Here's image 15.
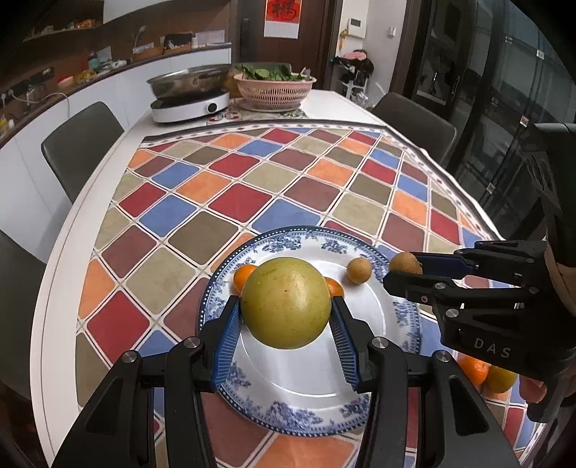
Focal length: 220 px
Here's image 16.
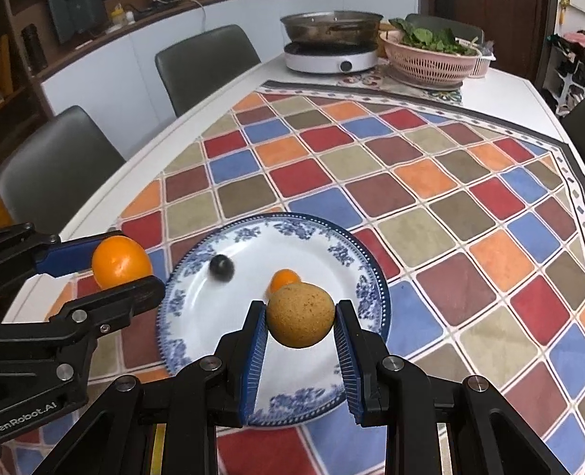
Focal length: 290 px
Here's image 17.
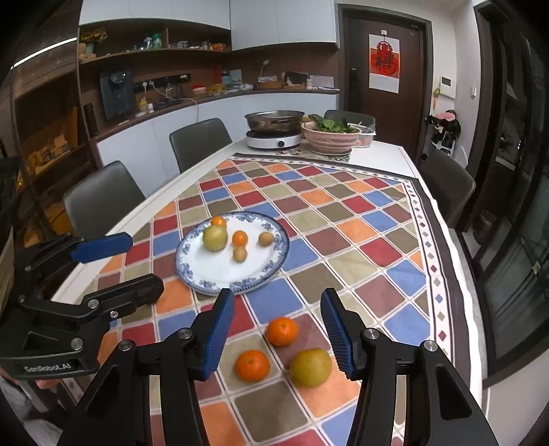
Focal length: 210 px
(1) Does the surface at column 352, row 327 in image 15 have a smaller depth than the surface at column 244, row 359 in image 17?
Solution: yes
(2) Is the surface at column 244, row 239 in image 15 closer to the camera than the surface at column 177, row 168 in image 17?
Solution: yes
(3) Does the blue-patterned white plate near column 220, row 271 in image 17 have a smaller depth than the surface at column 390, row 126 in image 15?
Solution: yes
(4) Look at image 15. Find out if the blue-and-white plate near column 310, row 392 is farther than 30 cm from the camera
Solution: no
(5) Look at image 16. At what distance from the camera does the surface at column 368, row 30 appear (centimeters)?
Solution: 53.8 cm
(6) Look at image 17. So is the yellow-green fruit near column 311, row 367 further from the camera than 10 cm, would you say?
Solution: yes
